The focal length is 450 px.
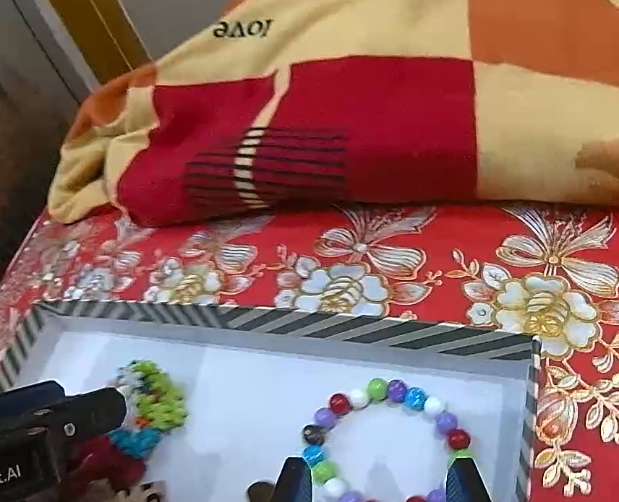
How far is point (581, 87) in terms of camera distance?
21.8 centimetres

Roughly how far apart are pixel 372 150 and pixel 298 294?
0.092m

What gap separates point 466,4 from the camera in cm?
27.9

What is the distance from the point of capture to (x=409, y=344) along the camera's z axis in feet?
0.597

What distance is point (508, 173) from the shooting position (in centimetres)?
22.3

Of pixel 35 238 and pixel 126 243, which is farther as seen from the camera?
pixel 35 238

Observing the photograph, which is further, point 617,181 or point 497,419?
point 617,181

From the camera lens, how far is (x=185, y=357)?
0.244 m

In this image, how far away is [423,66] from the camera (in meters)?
0.262

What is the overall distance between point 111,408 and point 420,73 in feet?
0.825

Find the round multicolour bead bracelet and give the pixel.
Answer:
(389, 454)

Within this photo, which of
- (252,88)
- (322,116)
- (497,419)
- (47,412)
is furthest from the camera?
(252,88)

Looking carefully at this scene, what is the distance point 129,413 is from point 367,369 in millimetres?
130

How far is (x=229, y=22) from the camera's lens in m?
0.355

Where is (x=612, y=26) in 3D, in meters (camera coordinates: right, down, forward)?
(0.197, -0.175, 0.233)

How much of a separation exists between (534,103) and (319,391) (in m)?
0.197

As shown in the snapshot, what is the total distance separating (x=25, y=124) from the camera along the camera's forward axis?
1.863 feet

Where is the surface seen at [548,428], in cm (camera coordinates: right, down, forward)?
(10.0, 7.1, 15.6)
